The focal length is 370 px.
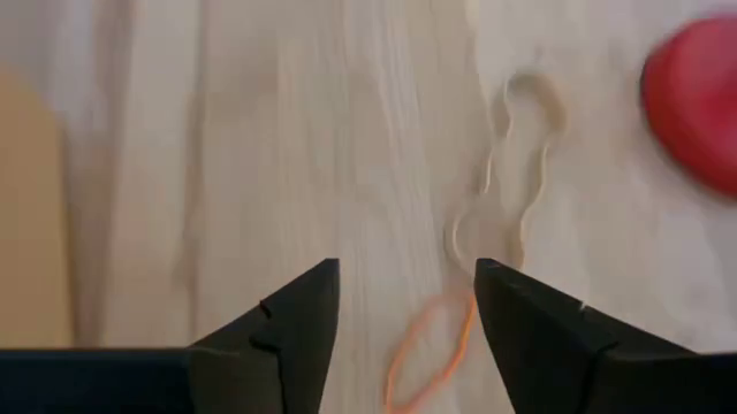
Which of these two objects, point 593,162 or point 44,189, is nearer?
point 44,189

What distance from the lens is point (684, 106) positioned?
24.6 cm

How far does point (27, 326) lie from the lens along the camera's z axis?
15.3 cm

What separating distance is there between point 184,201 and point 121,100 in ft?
0.257

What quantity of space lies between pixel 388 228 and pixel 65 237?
17.8 cm

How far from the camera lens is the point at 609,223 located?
241 millimetres

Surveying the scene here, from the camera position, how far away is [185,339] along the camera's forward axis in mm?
195

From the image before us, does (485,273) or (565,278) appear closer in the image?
(485,273)

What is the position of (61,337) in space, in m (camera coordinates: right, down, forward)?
(-0.150, 0.062, 0.179)

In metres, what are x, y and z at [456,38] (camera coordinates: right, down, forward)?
(0.062, -0.123, 0.267)

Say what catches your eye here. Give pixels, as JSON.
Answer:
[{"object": "orange rubber band", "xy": [432, 344]}]

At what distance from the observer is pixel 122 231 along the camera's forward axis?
0.206 m

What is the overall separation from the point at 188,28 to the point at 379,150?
152 millimetres

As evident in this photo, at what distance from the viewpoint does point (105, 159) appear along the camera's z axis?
216 mm

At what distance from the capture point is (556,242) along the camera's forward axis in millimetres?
233

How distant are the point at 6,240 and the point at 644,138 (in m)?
0.364

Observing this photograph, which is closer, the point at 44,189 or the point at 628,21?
the point at 44,189

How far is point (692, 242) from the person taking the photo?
0.244 m
